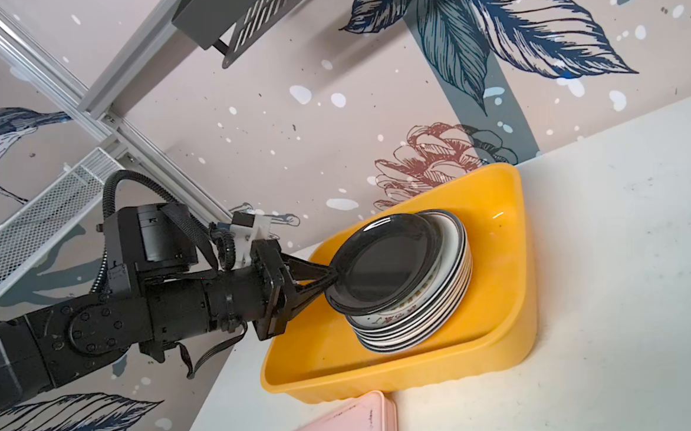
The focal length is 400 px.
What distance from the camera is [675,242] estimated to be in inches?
12.46

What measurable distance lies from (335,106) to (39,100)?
491mm

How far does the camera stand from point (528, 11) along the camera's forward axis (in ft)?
1.51

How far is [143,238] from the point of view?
0.41m

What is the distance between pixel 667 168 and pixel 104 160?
2.544 feet

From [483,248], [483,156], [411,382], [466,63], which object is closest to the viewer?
[411,382]

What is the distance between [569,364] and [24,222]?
2.382 feet

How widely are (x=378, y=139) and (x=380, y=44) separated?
0.14 meters

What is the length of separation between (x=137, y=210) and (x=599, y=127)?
55.2 centimetres

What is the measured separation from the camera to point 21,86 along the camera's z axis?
0.75m

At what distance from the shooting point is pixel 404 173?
67.0 centimetres

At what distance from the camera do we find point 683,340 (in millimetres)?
263

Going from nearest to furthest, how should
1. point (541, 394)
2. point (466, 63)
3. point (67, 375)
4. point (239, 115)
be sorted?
point (541, 394), point (67, 375), point (466, 63), point (239, 115)

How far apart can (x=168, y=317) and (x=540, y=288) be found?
1.204 ft

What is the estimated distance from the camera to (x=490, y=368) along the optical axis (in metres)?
0.34

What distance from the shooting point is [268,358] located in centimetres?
52.1

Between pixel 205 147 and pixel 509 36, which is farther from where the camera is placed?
pixel 205 147

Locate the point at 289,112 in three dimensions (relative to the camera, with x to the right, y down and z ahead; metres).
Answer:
(-0.082, -0.154, 0.680)

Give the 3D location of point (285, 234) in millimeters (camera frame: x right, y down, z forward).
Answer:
(-119, 41, 880)

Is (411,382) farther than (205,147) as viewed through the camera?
No

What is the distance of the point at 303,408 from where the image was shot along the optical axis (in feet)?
1.71

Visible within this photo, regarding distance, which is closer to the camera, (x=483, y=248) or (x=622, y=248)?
(x=622, y=248)

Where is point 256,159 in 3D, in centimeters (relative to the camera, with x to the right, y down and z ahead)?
(-15.1, -9.3, 77.1)
